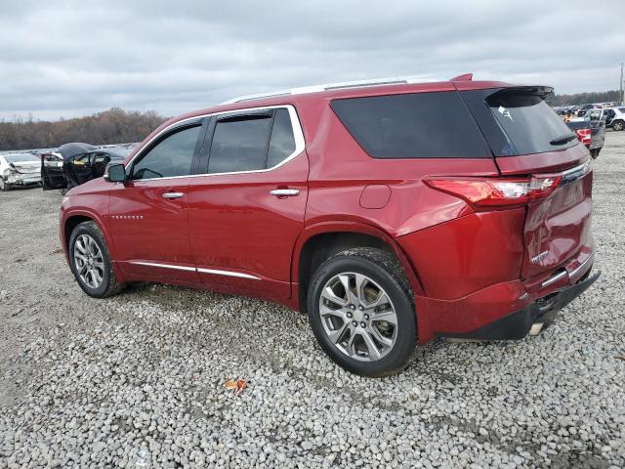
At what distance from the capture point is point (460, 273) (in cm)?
261

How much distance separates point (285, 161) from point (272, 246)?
583 mm

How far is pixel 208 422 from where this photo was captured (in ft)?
9.03

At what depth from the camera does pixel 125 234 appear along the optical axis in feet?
14.6

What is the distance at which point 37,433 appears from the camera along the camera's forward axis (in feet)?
8.96

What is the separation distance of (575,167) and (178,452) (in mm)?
2699

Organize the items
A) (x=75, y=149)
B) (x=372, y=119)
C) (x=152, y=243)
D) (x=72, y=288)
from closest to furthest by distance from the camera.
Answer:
1. (x=372, y=119)
2. (x=152, y=243)
3. (x=72, y=288)
4. (x=75, y=149)

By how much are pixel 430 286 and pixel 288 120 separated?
149 cm

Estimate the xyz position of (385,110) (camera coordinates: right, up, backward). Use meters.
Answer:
(0.44, 0.75, -2.98)

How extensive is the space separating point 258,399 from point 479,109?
2.09 metres

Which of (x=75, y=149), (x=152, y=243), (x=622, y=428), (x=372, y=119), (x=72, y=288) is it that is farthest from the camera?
(x=75, y=149)

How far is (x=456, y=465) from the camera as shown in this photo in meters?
2.30

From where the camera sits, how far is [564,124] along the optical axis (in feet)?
10.6

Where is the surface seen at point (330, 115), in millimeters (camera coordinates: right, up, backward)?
(116, 765, -3168)

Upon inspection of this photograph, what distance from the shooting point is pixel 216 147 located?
3.79 m

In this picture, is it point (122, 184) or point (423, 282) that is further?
point (122, 184)

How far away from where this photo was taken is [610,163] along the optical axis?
1508 centimetres

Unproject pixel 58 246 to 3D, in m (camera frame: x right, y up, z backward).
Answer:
(-4.01, -0.19, -7.76)

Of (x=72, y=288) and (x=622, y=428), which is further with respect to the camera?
(x=72, y=288)

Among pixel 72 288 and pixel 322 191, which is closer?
pixel 322 191

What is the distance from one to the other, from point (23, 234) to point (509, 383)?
9.12m

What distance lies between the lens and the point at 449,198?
2584 mm

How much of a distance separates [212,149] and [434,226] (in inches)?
76.8
